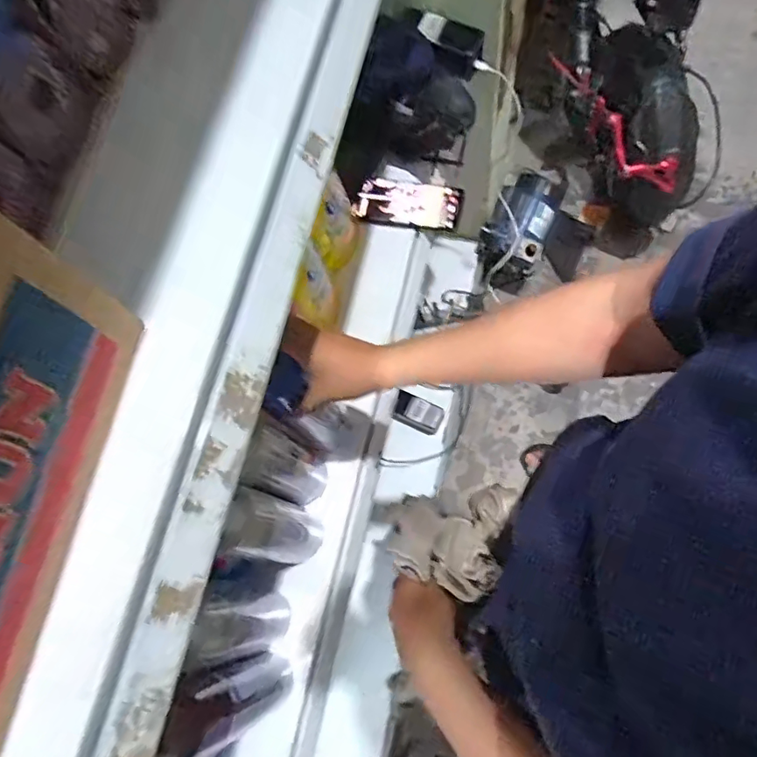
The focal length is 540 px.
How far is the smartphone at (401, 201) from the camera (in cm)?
77.7
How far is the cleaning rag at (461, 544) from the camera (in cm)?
45.9
